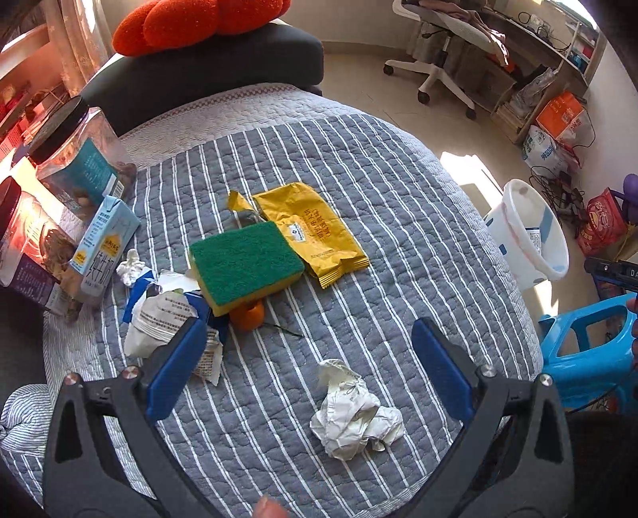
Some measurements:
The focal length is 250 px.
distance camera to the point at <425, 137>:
0.839 m
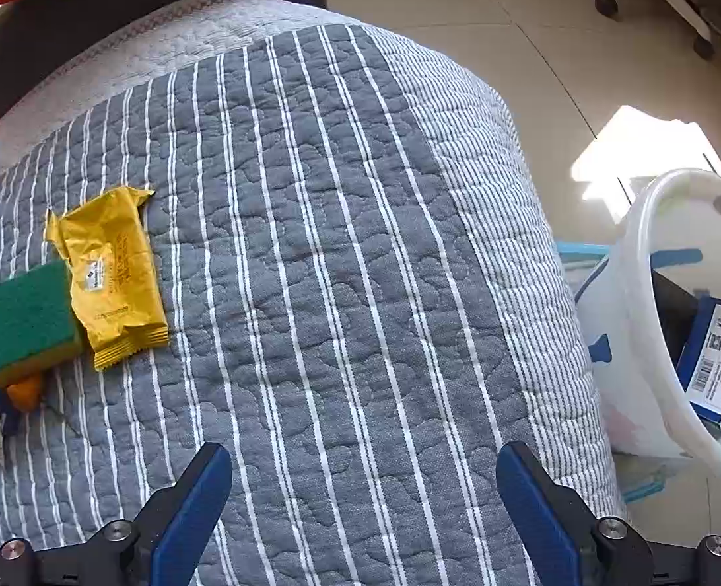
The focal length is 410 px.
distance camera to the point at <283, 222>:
0.234 m
